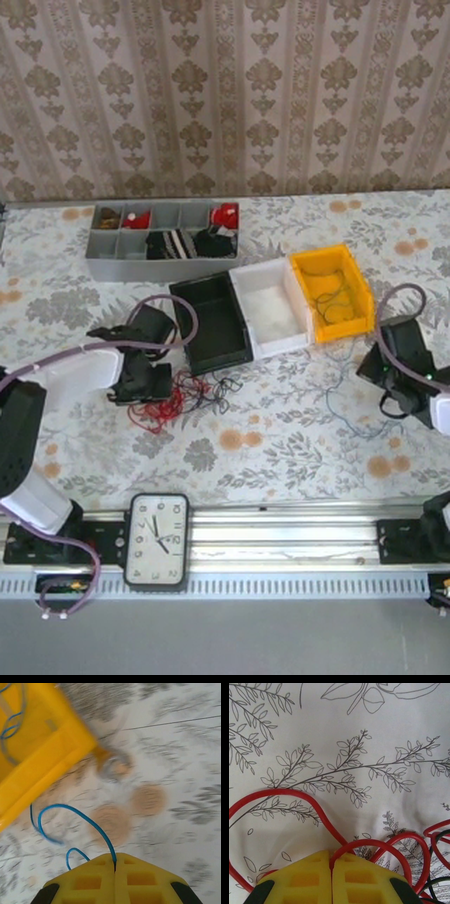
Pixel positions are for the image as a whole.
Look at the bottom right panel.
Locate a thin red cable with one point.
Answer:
[267,795]

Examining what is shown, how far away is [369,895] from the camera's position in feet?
0.199

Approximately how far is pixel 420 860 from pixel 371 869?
0.138ft

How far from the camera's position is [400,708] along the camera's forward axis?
7.8cm

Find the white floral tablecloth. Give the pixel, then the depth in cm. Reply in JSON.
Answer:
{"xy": [372, 724], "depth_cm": 7.8}

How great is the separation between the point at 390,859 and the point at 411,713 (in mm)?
72

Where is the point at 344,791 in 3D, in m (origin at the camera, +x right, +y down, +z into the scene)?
(0.002, -0.001, 0.085)

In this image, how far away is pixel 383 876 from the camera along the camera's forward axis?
0.217 ft

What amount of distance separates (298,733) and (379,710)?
0.118ft

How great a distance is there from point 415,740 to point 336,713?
37 mm

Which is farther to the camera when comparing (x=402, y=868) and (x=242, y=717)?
(x=402, y=868)

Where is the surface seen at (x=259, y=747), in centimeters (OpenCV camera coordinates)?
(-3.5, -2.0, 7.6)

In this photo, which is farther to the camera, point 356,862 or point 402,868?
point 402,868

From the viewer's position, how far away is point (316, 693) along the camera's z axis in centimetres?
7.3

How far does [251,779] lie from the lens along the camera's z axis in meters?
0.079

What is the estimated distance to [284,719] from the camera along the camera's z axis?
0.244 feet

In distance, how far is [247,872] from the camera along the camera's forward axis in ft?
0.298

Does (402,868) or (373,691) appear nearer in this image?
(373,691)

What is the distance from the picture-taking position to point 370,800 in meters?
0.087
